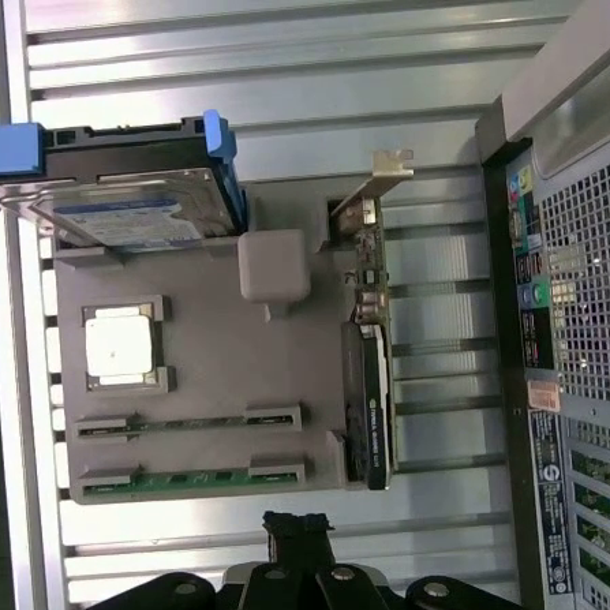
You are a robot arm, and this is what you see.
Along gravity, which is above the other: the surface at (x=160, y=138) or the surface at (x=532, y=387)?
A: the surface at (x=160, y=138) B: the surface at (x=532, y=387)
A
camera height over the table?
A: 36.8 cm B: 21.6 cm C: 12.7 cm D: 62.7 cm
A
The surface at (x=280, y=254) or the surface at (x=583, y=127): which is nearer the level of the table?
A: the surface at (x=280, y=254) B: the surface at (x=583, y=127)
B
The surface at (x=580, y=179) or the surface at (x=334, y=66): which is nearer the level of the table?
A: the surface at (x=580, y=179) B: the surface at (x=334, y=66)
B
